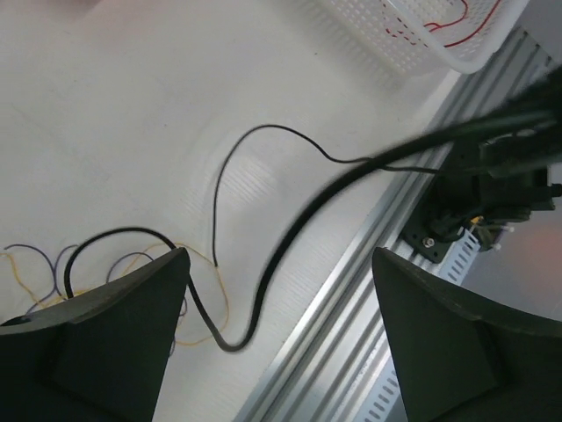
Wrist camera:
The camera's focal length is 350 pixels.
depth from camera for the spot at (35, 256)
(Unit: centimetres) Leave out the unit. 34.1
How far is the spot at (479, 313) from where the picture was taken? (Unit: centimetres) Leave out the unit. 7.8
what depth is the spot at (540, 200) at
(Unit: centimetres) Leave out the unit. 34.2
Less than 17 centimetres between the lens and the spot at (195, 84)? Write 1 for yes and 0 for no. 0
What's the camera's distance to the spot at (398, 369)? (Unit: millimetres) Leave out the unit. 119
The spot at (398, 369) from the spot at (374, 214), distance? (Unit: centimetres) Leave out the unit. 34.9
